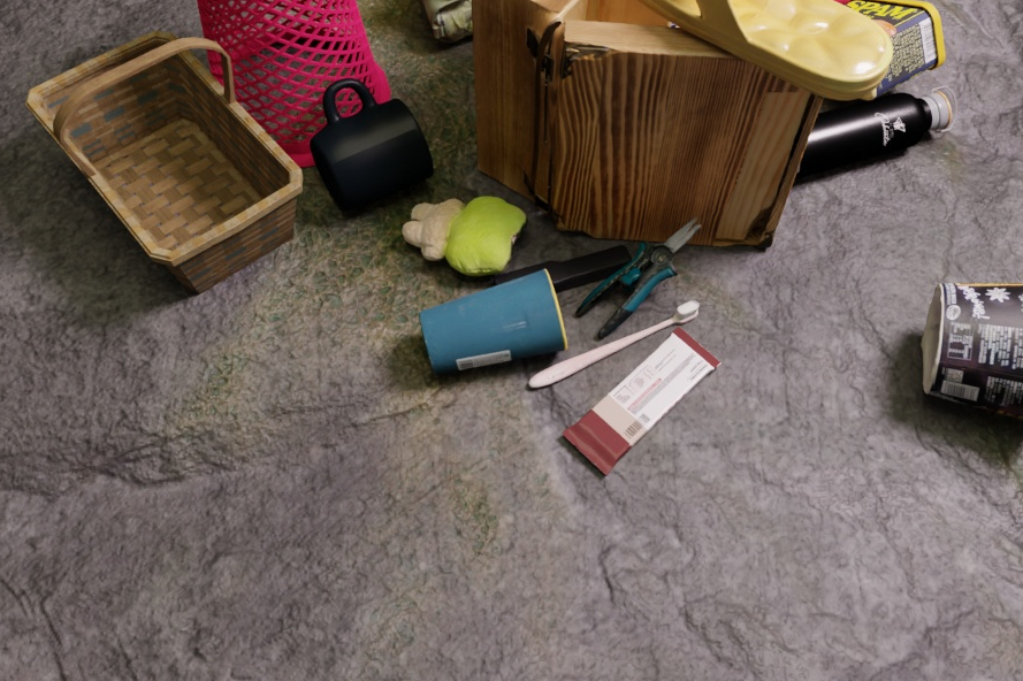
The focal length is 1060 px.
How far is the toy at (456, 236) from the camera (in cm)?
102.5
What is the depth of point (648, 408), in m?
0.96
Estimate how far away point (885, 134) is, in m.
1.11
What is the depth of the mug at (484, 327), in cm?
95.7
